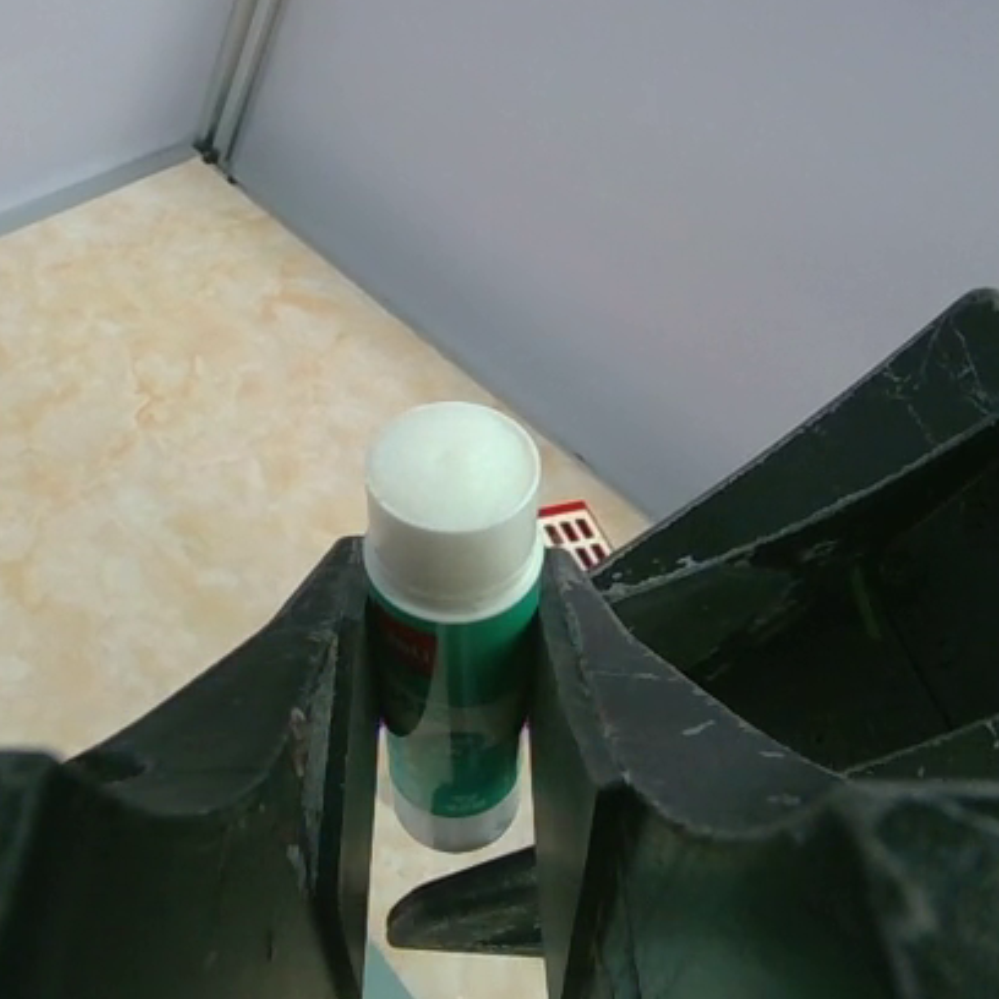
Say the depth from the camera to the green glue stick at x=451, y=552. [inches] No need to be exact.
4 inches, roughly.
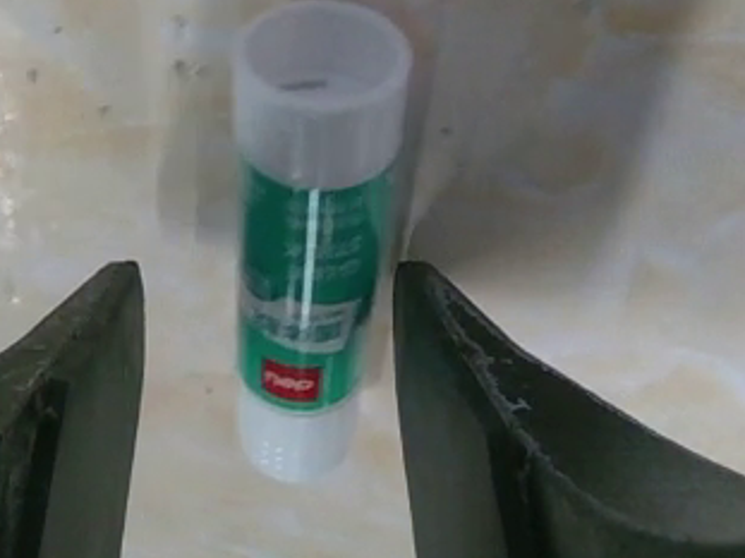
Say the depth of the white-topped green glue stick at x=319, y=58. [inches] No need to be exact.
5 inches, roughly.
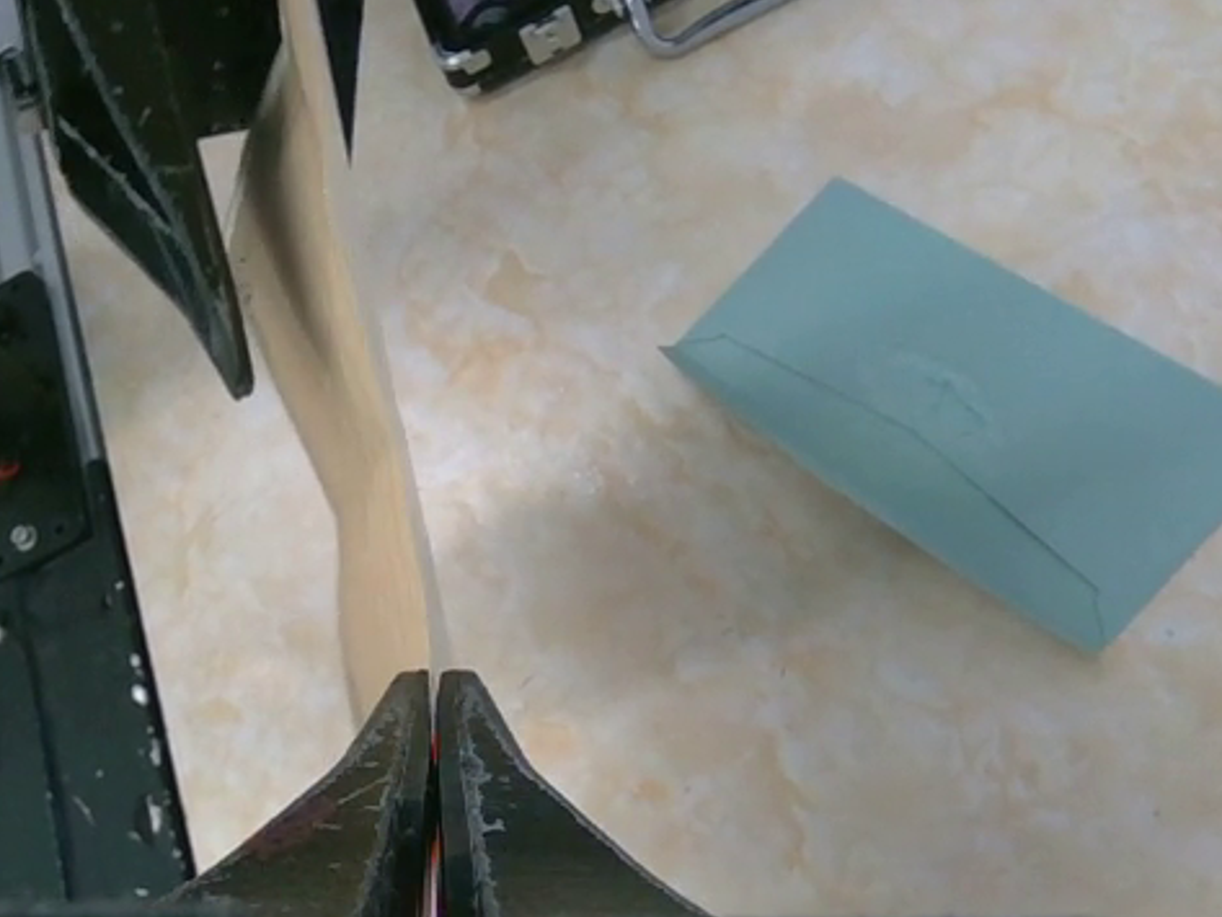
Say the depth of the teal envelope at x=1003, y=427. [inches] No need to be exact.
18 inches, roughly.
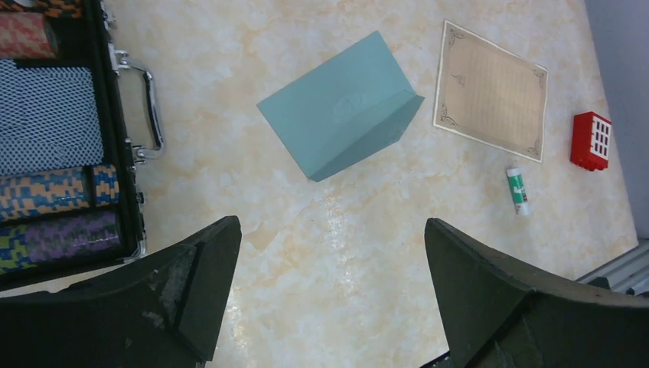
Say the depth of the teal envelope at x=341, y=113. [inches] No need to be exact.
18 inches, roughly.
